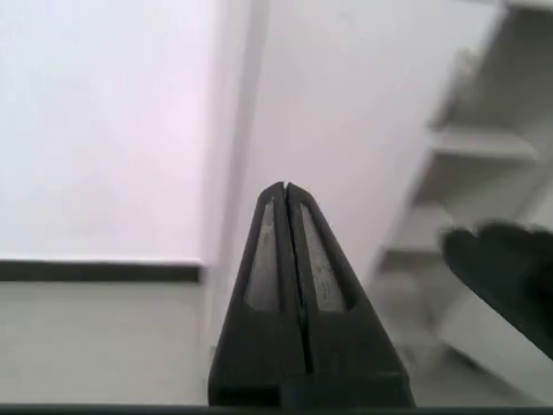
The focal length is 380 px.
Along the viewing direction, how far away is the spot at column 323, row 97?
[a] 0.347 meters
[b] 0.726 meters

a

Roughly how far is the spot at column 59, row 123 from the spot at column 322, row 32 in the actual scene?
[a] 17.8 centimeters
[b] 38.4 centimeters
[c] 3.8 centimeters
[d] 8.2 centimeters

b

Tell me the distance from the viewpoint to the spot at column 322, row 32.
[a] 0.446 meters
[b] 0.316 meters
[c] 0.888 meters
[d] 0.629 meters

b

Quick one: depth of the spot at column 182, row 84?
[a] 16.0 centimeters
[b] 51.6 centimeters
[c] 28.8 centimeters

b

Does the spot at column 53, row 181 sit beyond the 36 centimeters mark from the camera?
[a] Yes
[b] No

a

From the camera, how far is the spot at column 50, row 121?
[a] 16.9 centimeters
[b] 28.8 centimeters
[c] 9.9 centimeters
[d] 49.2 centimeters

d

